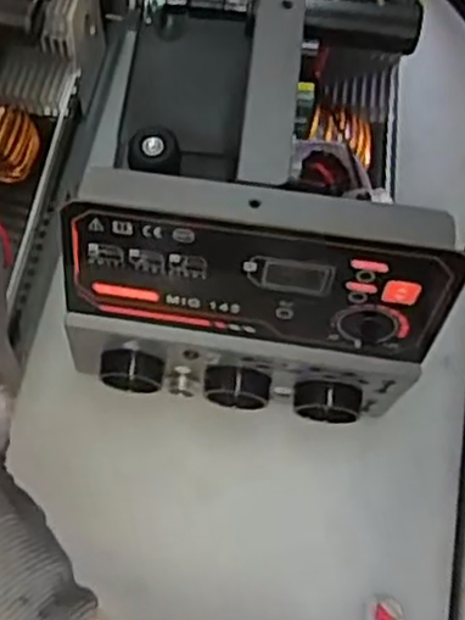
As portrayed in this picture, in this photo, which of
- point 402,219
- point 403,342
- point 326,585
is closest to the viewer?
point 402,219

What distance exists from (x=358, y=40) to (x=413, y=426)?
194 mm

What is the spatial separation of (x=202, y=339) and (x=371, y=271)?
0.274 feet

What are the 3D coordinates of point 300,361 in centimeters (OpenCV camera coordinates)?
(2.8, 2.2, 38.1)

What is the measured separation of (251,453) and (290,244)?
16.4 centimetres

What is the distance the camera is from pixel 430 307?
1.132 feet

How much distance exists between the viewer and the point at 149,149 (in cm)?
38.3

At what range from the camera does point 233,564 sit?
1.396 feet

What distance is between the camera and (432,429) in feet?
1.479

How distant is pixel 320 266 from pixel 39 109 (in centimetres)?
19.8

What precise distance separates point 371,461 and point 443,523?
0.142 ft

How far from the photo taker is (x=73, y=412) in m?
0.449

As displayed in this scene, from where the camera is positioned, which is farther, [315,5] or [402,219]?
[315,5]

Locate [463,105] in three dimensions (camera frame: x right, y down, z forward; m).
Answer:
(0.130, -0.118, 0.506)

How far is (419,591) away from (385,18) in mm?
262

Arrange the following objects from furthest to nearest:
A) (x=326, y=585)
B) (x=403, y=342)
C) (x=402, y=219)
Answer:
(x=326, y=585) > (x=403, y=342) > (x=402, y=219)

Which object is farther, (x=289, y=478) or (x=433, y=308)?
(x=289, y=478)

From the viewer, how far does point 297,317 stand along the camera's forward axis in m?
0.358

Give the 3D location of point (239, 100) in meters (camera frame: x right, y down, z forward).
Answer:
(0.003, -0.126, 0.508)

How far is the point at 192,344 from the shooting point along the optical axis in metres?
0.377

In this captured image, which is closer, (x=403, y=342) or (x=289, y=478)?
(x=403, y=342)

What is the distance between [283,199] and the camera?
0.317 m

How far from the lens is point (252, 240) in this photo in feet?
1.054
